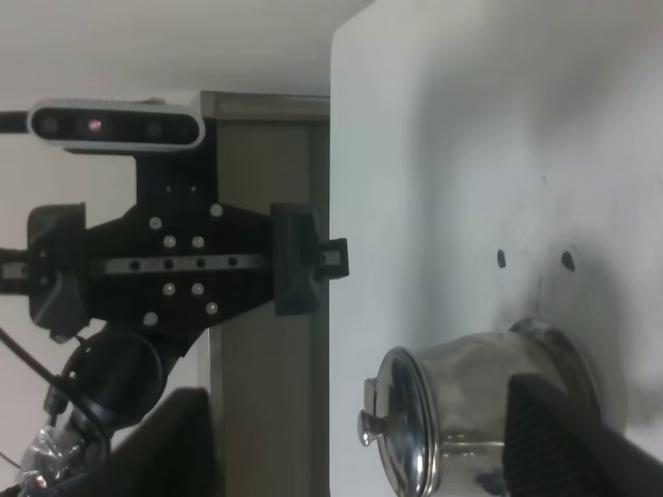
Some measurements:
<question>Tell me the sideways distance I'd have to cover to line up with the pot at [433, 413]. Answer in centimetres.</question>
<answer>4.8 centimetres to the right</answer>
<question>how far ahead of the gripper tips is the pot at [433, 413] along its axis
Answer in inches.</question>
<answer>6.3 inches</answer>
